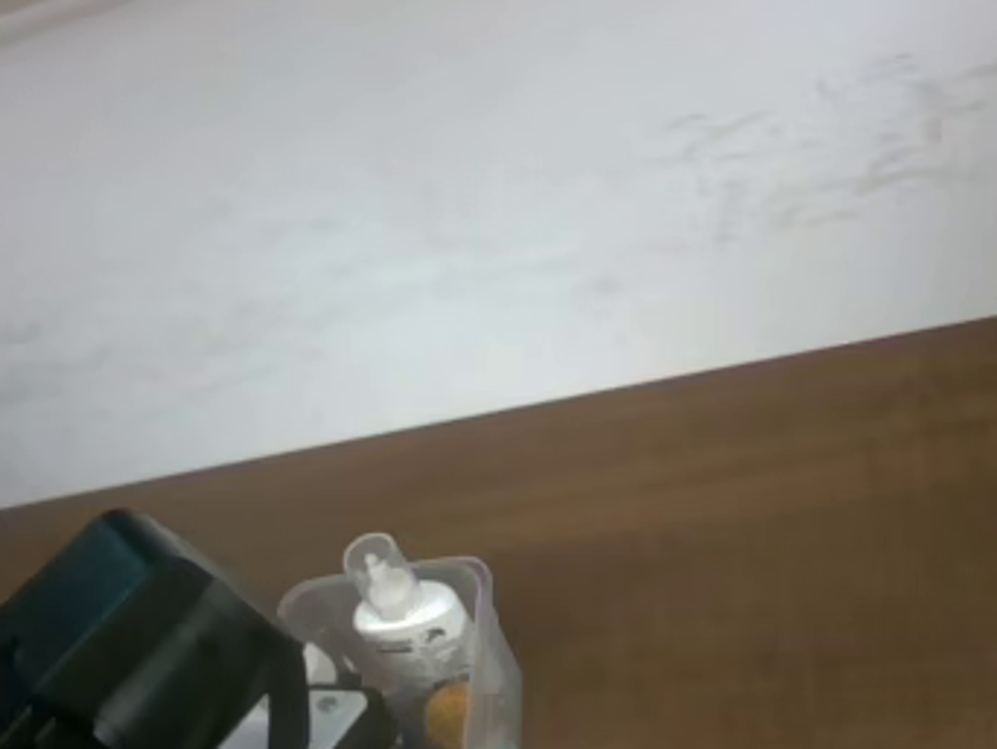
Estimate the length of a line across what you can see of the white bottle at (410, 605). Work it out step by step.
Physical size ≈ 5.3 cm
Edges: (365, 639), (441, 583)
Size in the image = √((441 − 365)² + (639 − 583)²) = 94 px
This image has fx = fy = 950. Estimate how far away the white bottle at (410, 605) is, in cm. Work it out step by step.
Distance from the camera = focal length × physical size ÷ size in the image = 950 × 5.3 ÷ 94 = 53.6 cm
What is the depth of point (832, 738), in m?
0.516
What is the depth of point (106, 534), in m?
0.253
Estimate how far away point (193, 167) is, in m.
0.619
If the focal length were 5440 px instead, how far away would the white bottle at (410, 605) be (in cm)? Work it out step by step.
Distance from the camera = focal length × physical size ÷ size in the image = 5440 × 5.3 ÷ 94 = 306.7 cm
